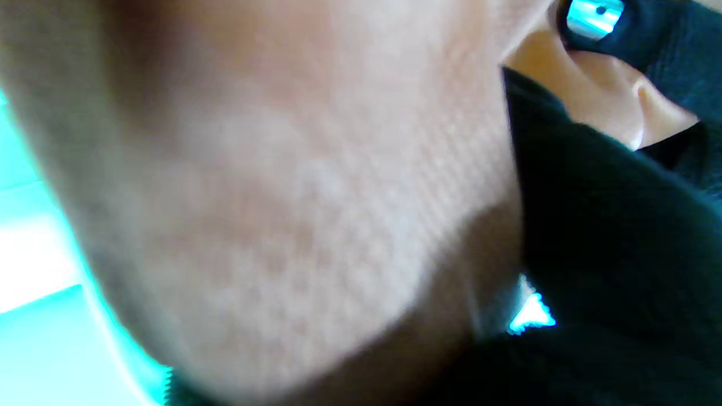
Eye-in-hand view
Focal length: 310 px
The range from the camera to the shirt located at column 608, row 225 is 0.055m.
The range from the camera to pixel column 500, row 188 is 0.064m.
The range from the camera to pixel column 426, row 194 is 0.060m.
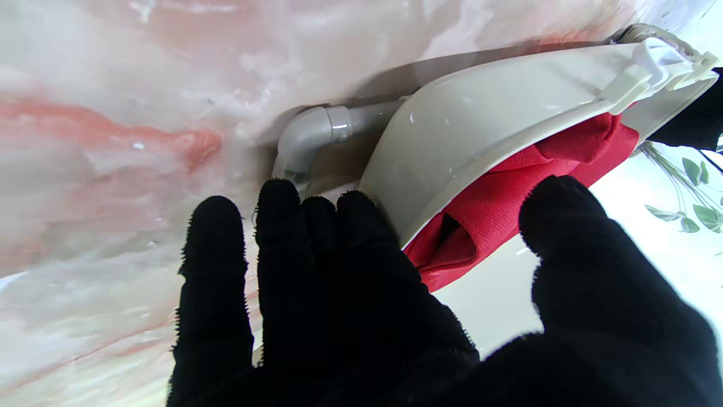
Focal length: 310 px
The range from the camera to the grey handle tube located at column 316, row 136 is 0.132m.
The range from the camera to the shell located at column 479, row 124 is 0.111m.
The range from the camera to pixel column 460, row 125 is 0.112m.
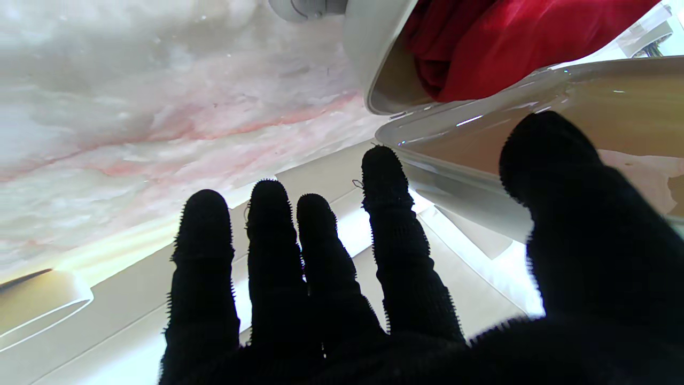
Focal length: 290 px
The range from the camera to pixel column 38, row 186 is 0.210m.
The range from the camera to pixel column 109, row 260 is 0.359m.
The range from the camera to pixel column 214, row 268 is 0.099m.
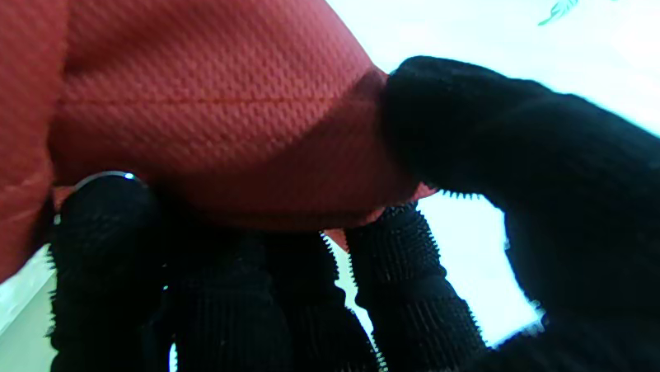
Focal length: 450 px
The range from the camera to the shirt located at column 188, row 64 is 0.080m.
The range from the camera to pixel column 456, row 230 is 0.524m.
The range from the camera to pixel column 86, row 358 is 0.082m.
